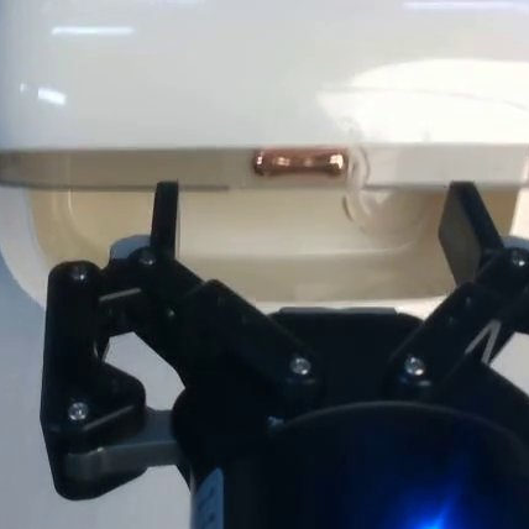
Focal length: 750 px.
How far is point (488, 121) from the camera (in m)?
0.338
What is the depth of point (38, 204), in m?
0.508
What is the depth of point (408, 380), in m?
0.130
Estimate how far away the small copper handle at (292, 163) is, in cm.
34.4
